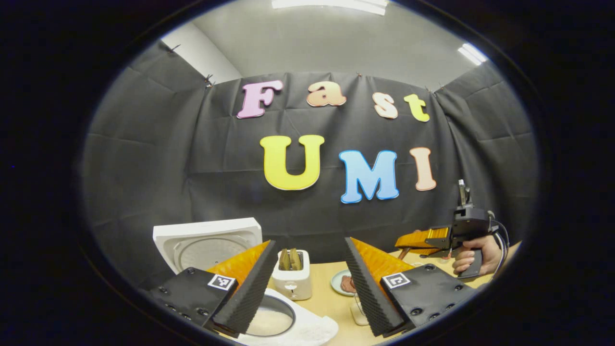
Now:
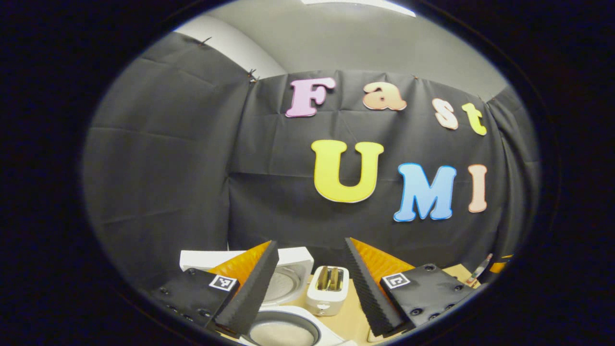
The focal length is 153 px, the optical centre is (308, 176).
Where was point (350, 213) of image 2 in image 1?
[301, 199]
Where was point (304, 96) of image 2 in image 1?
[254, 98]
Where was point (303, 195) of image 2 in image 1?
[256, 187]
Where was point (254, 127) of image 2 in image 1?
[209, 129]
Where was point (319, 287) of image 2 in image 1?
[281, 268]
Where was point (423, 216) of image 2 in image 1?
[369, 197]
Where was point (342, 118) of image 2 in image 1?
[287, 116]
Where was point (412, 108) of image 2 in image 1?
[352, 102]
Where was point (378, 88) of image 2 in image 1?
[322, 87]
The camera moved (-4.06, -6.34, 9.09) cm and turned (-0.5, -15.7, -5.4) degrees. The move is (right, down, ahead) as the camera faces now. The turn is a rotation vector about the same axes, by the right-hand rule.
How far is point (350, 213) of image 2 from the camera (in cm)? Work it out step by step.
In image 1: (301, 199)
Lens distortion: too large to triangulate
Depth by eye ≈ 71.5 cm
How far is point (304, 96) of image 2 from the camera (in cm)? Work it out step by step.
In image 1: (254, 98)
Lens distortion: too large to triangulate
Depth by eye ≈ 84.3 cm
